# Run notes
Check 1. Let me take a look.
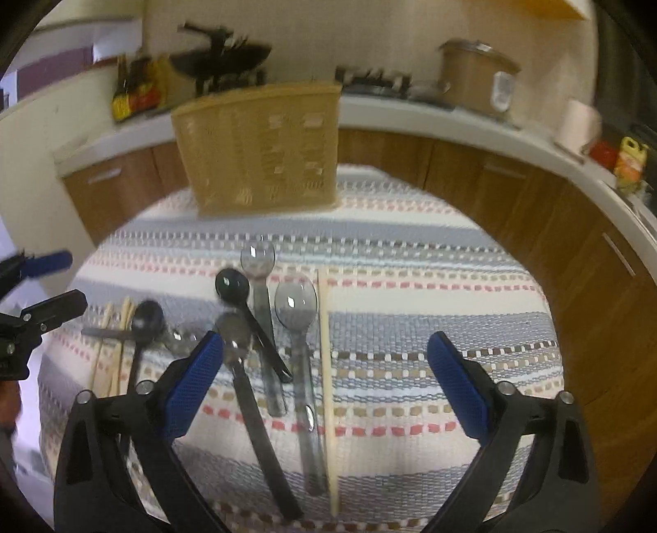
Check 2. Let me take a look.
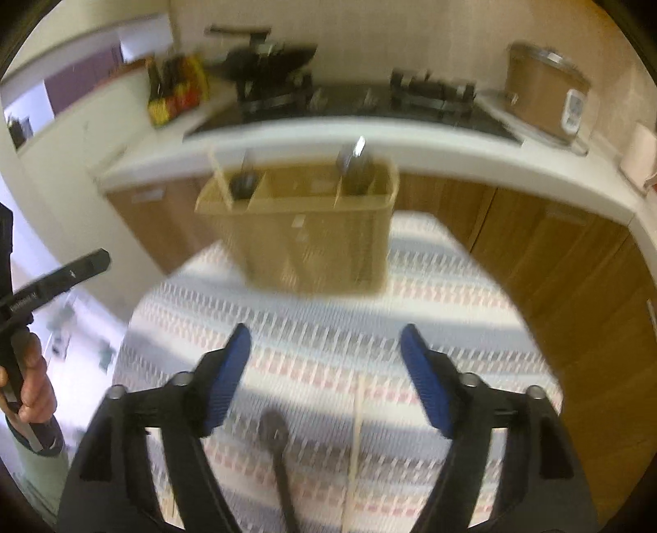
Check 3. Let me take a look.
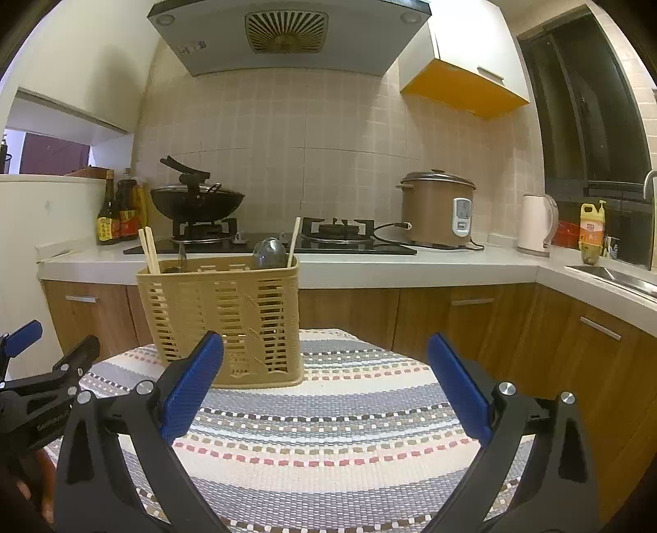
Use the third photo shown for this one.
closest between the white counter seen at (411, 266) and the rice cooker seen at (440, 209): the white counter
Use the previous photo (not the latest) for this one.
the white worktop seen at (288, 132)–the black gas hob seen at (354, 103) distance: 19.1 cm
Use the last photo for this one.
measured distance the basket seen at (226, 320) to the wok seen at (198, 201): 47.3 cm
